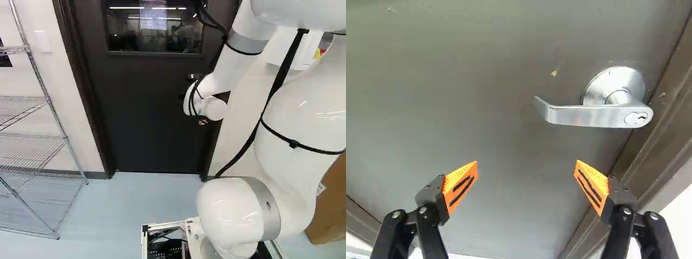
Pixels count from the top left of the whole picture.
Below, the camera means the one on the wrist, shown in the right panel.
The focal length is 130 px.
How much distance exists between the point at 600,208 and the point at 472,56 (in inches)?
9.52

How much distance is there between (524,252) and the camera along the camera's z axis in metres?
0.61

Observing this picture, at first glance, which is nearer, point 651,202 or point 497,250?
point 651,202

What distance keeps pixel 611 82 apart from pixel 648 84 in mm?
60

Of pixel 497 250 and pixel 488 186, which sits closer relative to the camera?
pixel 488 186

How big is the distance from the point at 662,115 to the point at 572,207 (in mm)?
323

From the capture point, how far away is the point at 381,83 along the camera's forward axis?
0.23 m

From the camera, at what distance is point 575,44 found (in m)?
0.17

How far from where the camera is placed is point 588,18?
0.16m

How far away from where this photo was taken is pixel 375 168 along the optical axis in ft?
1.19

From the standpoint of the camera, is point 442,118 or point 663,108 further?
point 442,118

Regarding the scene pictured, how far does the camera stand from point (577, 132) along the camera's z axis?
23.9 cm

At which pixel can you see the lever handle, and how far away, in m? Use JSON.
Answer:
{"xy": [589, 115], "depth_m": 0.149}

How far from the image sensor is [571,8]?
6.04 inches

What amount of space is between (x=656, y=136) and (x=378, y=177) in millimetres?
669

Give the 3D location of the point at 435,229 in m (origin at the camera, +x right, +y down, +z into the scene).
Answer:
(-0.059, 0.071, 0.089)

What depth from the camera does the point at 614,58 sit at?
0.567ft

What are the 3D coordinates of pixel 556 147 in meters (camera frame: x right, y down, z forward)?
(0.077, 0.036, 0.261)
